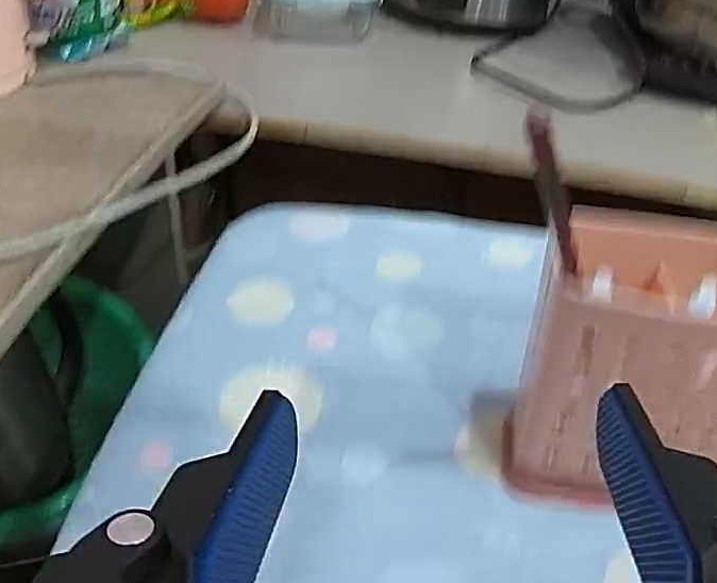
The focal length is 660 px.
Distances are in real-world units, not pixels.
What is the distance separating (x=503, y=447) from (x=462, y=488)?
3.9 centimetres

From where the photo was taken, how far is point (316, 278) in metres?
0.486

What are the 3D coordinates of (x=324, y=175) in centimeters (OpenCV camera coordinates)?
(-3.6, -12.2, 68.5)

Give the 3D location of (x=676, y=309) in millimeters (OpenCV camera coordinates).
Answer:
(128, 9, 244)

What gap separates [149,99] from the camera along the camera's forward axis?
55.4cm

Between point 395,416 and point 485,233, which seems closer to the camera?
point 395,416

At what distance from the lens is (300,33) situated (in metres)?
0.745

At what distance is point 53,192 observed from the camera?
17.05 inches

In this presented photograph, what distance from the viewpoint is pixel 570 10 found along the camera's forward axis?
0.980 meters

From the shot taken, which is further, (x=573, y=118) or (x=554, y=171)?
(x=573, y=118)

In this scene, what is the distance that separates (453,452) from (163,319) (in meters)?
0.484

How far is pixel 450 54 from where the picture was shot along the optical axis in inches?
29.66

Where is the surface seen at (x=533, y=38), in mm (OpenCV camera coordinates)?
(238, -348, 832)

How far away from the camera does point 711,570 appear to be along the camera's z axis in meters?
0.067

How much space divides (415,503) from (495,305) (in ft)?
0.588

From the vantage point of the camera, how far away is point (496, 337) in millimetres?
440

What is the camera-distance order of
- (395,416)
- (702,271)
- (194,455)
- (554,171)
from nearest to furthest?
(554,171) → (702,271) → (194,455) → (395,416)

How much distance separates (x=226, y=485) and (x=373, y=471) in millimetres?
272

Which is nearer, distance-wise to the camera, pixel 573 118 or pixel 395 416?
pixel 395 416

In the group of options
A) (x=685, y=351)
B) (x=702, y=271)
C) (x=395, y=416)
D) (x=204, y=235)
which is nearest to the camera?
(x=685, y=351)

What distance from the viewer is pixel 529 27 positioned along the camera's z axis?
82.4 centimetres

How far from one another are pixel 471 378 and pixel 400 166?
0.291 m

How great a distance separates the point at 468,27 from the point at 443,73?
150mm
